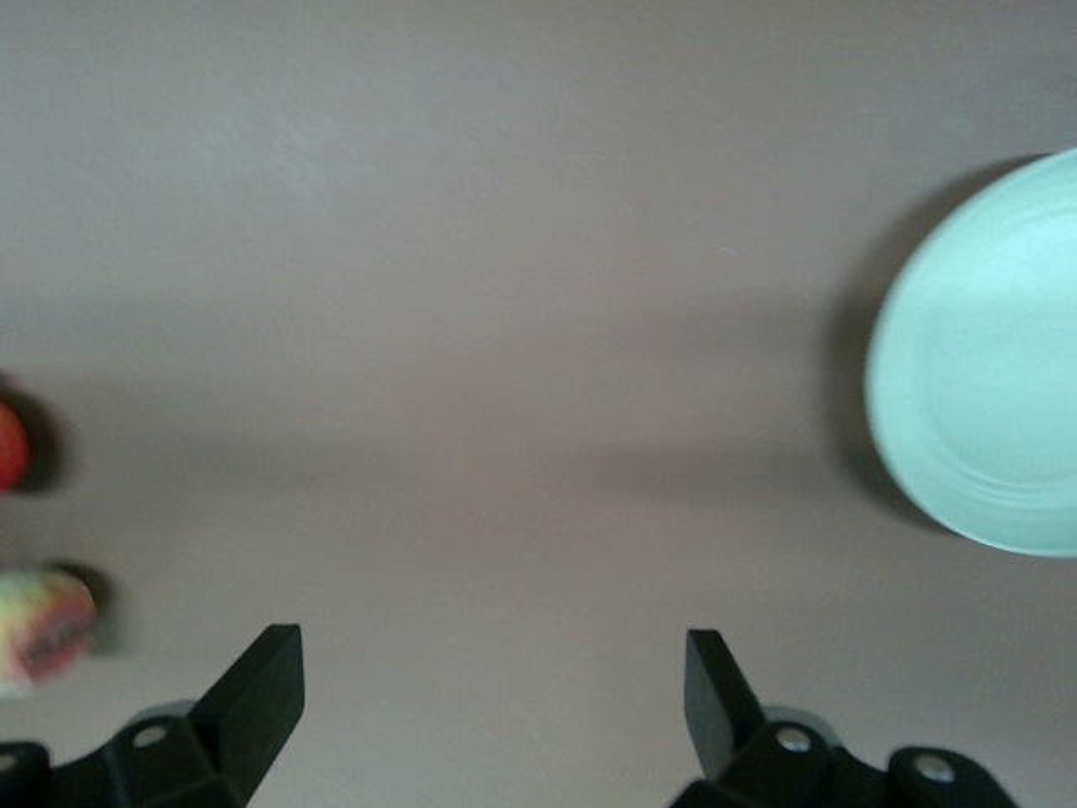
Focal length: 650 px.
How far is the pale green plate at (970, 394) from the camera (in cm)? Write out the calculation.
True span ≈ 18.6 cm
Edge pixels: (970, 201), (970, 537)
Apparent span = 537 - 201 = 336 px
Depth = focal length · true span / apparent span = 650 · 18.6 / 336 = 36.0 cm
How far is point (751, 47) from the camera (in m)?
0.336
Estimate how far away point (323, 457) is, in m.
0.422
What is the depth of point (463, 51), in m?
0.348
